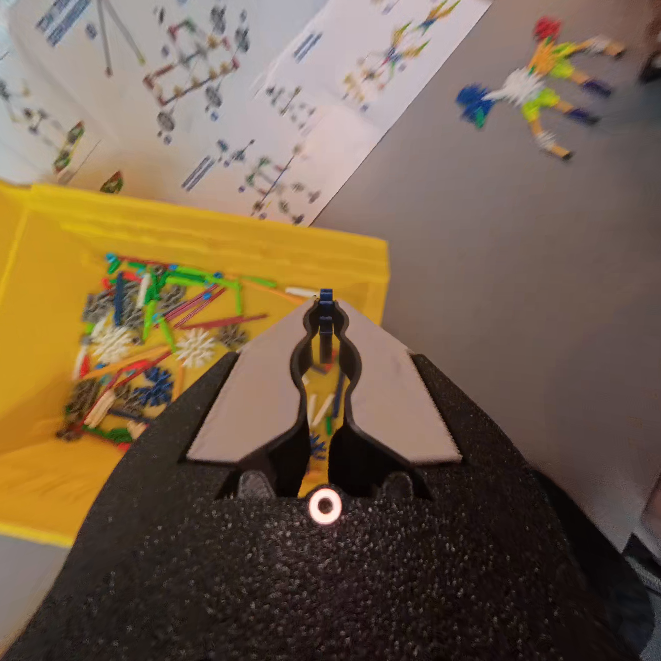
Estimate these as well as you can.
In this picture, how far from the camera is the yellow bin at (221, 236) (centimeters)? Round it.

21 cm

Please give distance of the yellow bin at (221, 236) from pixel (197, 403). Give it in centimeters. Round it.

17 cm

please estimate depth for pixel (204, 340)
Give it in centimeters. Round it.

27 cm

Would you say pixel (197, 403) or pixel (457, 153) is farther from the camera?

Pixel (457, 153)

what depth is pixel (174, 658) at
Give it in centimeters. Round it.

4 cm

